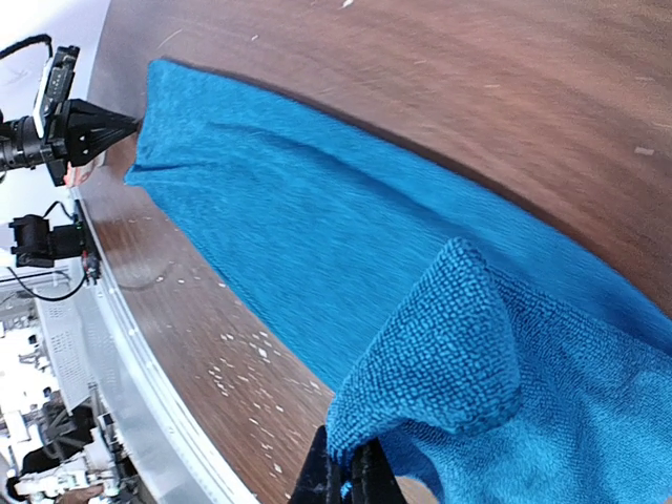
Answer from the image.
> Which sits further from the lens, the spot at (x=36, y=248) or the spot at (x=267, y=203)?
Out of the spot at (x=267, y=203) and the spot at (x=36, y=248), the one further from the camera is the spot at (x=36, y=248).
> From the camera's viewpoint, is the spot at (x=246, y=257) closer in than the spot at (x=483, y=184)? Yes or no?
No.
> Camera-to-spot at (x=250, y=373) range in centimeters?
The depth of the spot at (x=250, y=373) is 25.6cm.
